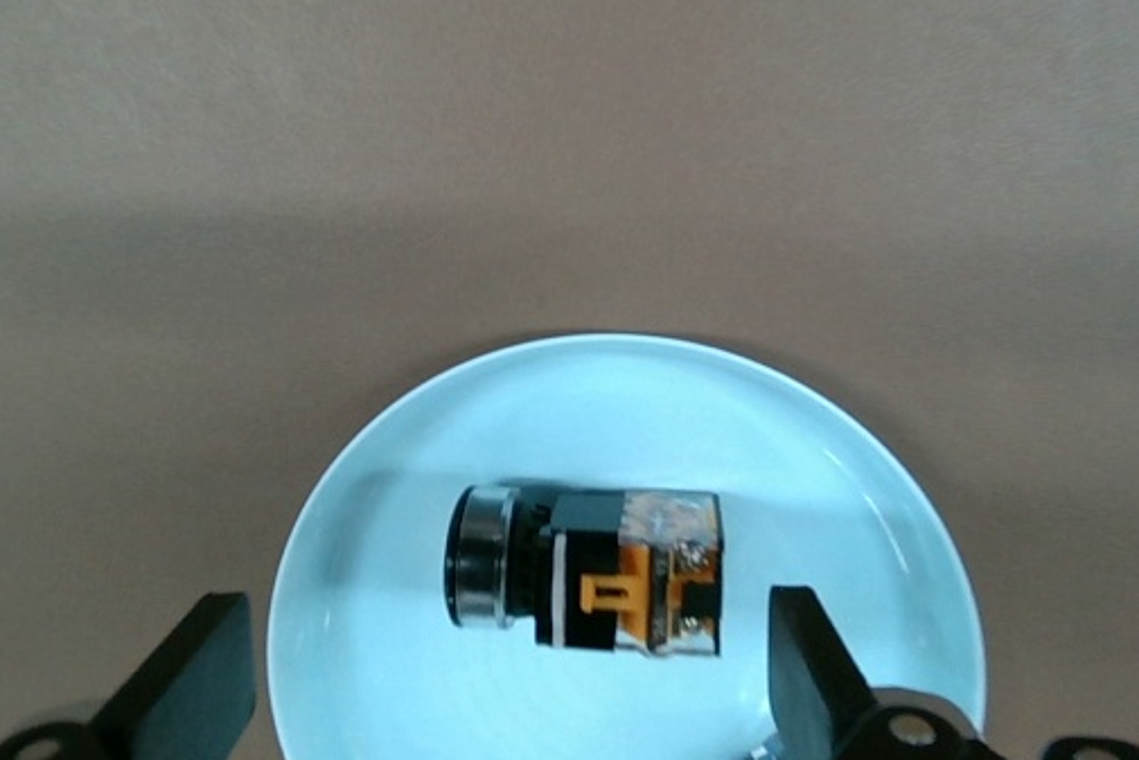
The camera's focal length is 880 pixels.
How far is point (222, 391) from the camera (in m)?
0.245
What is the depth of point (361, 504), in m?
0.237
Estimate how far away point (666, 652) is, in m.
0.204
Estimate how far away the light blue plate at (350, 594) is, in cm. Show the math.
Physical size ~ 17.6 cm
Opposite edges: (278, 570), (964, 570)
Size in pixels = 964 - 278 = 686 px
Depth = focal length * physical size / size in pixels = 880 * 17.6 / 686 = 22.6 cm
